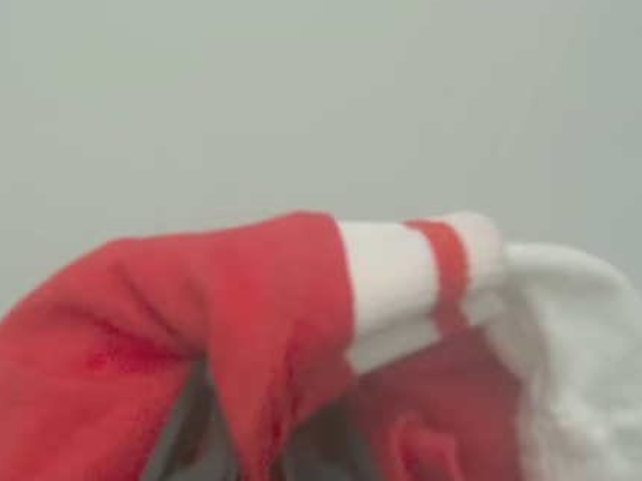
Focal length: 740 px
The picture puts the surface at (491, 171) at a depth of 53.3 cm.
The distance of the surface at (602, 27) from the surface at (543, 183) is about 11.2 cm.
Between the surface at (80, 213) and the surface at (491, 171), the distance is 28.9 cm.
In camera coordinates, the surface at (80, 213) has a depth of 50.2 cm.
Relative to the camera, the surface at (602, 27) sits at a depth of 52.6 cm.
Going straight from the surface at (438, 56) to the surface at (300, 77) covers 9.5 cm.
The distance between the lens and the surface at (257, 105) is 50.5 cm.
